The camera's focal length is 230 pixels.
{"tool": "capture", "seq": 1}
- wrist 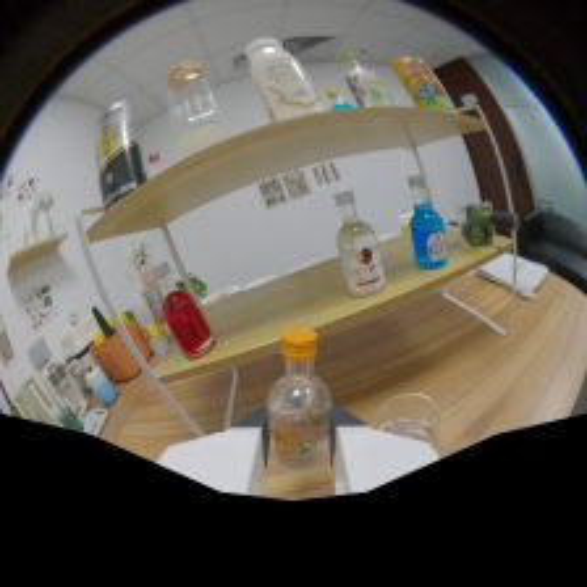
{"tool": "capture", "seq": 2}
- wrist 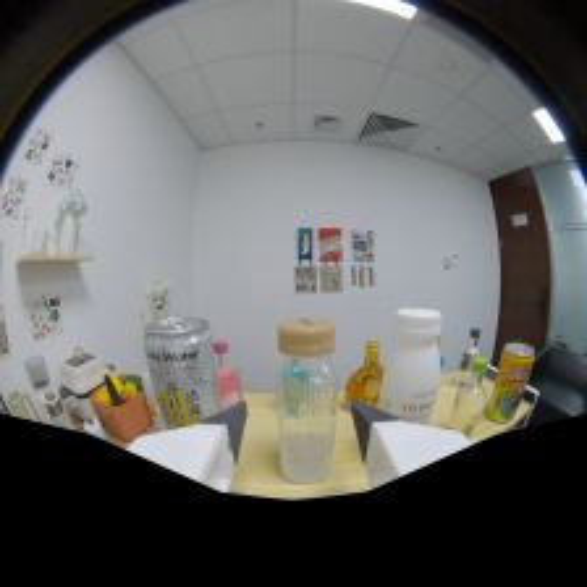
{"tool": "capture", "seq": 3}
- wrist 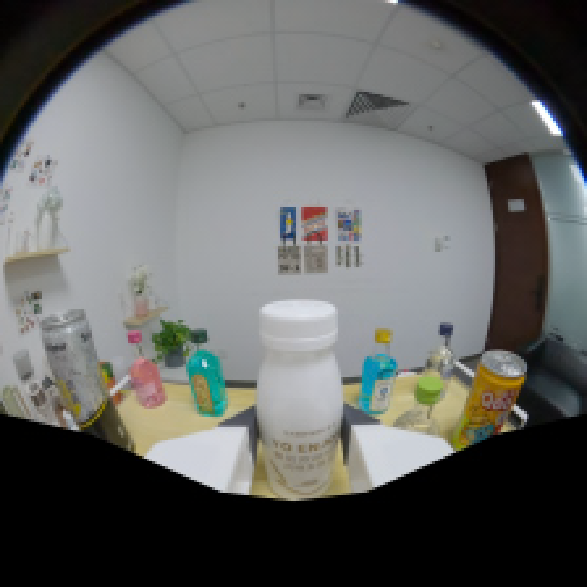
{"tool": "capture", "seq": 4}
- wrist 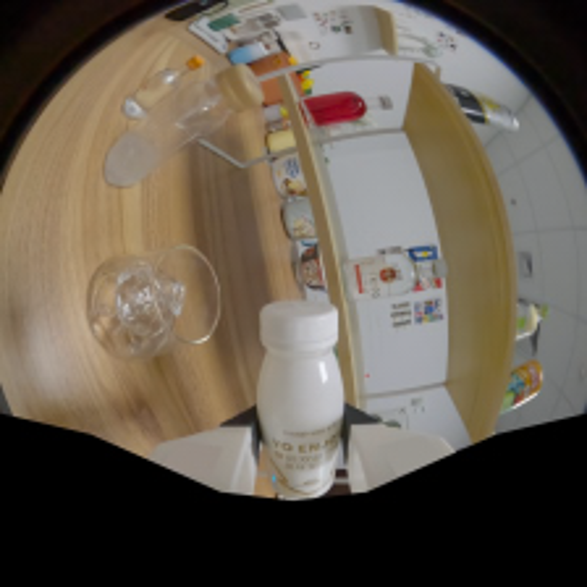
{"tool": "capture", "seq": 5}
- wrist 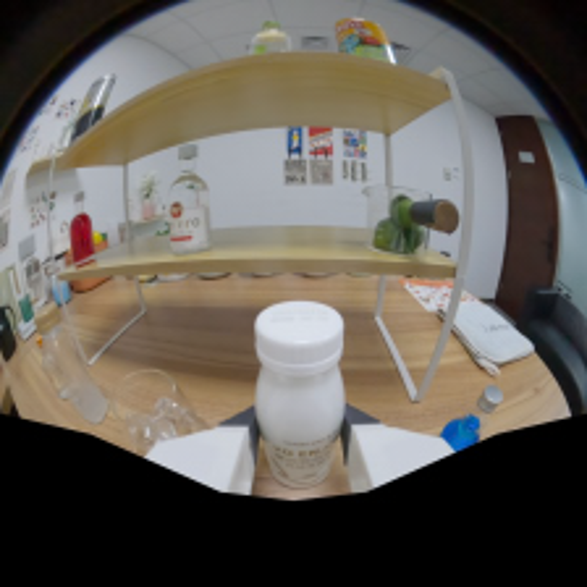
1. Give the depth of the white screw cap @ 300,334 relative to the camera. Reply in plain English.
Estimated at 3.1 inches.
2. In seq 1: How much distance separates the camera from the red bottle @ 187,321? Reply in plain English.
That's 7.9 inches.
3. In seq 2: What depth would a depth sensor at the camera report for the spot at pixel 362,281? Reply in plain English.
It's about 77.8 inches away.
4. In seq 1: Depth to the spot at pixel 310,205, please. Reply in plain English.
The camera is 74.7 inches from the spot at pixel 310,205.
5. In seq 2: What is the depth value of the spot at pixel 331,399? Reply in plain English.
The camera is 5.6 inches from the spot at pixel 331,399.
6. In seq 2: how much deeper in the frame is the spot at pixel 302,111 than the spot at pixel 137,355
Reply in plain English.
That's about 12.6 inches.
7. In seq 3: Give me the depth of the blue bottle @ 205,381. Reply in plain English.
Approximately 8.5 inches.
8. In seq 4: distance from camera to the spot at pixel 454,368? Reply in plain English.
11.5 inches from the camera.
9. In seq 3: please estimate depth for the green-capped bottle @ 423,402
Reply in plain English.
Estimated at 4.5 inches.
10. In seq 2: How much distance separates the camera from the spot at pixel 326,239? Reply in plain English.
Approximately 76.6 inches.
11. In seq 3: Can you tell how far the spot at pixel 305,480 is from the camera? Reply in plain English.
4.3 inches, roughly.
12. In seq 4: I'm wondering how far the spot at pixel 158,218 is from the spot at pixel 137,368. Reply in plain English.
5.8 inches or so.
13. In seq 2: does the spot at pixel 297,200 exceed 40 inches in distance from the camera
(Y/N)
Y
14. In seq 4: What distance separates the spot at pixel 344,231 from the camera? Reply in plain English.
I'd say 75.6 inches.
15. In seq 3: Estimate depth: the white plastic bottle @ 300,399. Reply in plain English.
I'd estimate 4.0 inches.
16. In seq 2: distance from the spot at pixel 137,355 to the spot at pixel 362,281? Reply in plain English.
Looks like 72.4 inches.
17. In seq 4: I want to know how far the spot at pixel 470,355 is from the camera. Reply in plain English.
Roughly 9.1 inches.
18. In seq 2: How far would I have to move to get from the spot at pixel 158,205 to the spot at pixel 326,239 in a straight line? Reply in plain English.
54.6 inches or so.
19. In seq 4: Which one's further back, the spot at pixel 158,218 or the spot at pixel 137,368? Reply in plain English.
The spot at pixel 158,218 is the farther one.
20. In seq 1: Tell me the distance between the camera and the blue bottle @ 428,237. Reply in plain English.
About 7.7 inches.
